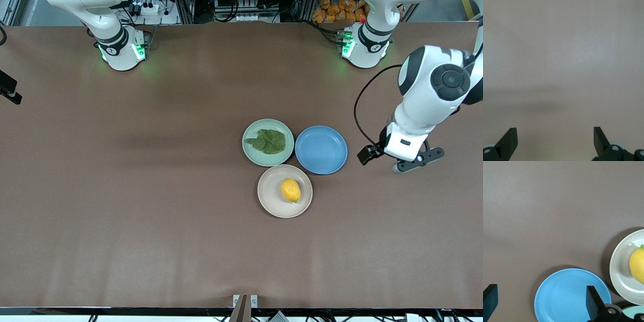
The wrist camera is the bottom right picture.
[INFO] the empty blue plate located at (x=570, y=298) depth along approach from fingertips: 9 inches
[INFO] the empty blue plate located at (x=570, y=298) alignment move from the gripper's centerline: 2 inches right, 5 inches down
